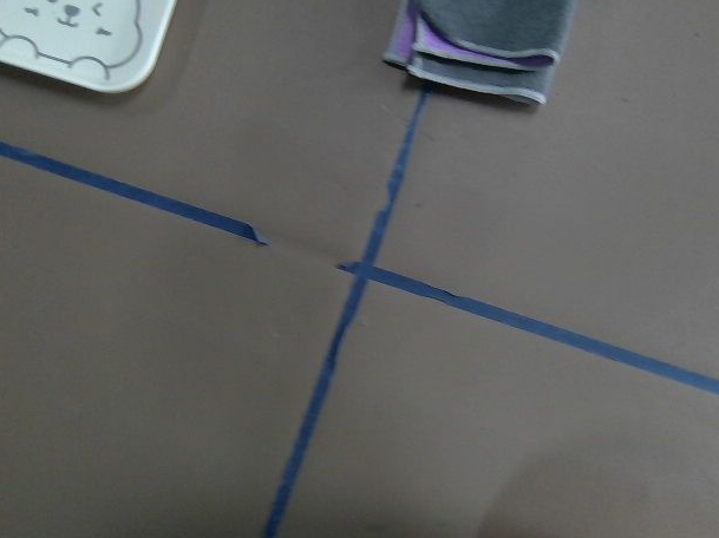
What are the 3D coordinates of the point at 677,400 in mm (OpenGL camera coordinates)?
(229, -95, -391)

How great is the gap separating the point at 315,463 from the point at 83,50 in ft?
1.13

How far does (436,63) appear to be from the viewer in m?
0.39

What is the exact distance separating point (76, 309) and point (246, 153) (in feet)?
0.55

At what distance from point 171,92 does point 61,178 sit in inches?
4.01

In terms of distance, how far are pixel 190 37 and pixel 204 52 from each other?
16mm

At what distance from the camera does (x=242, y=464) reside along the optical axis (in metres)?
0.39

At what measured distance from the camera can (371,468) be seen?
392 mm

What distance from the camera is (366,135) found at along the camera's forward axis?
399 millimetres

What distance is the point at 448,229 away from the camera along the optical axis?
397mm

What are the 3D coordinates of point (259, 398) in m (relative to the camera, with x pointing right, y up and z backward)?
(-0.072, -0.093, -0.395)

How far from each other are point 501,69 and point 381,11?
9.8 cm

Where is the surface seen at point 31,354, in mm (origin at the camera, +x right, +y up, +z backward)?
(-237, -62, -397)

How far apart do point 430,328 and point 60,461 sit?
28.2 centimetres

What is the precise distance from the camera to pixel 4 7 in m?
0.40

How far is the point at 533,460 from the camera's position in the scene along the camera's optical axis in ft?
1.28

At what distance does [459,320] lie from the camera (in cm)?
39.4

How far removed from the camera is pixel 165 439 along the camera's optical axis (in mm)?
394
